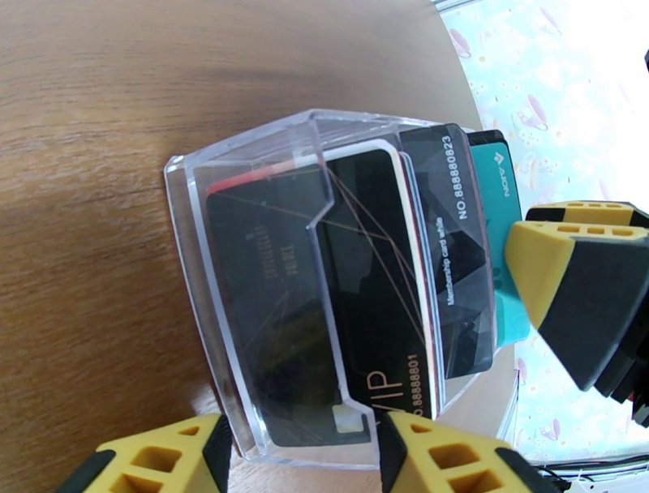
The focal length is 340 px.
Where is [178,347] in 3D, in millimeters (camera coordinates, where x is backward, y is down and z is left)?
(-93, 27, 38)

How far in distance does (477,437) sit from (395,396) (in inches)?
0.99

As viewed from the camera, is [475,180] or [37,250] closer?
[37,250]

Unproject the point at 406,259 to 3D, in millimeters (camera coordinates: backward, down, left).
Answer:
(-77, 1, -22)

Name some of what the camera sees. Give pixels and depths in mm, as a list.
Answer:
- teal card [499, 174]: 109 mm

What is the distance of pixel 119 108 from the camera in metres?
0.08

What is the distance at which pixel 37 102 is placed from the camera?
0.06 meters

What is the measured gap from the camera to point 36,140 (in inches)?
2.55

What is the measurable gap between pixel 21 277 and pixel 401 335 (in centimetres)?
9.7

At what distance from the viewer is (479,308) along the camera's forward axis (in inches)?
3.80

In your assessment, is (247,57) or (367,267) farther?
(247,57)

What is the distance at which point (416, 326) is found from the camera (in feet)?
0.26

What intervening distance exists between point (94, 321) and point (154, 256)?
0.03m

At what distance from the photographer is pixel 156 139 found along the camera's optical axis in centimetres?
9.3

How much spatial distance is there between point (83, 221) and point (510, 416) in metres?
0.69

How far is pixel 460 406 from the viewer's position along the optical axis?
269 millimetres

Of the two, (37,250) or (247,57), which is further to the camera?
(247,57)

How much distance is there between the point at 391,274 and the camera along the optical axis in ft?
0.26
